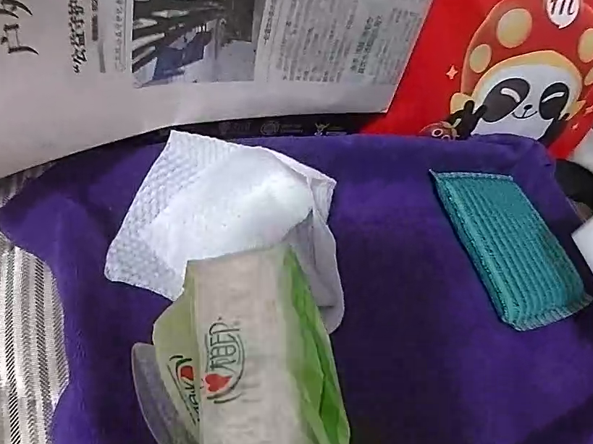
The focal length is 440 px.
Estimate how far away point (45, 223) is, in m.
0.173
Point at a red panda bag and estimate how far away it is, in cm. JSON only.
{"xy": [552, 7], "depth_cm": 20.5}
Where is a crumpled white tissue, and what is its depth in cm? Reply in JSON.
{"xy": [211, 209], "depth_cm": 19.3}
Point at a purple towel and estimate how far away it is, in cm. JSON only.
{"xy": [429, 383], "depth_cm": 20.5}
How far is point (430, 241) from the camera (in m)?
0.258
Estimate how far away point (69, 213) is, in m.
0.175
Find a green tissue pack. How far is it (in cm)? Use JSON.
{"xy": [255, 383], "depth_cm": 7.8}
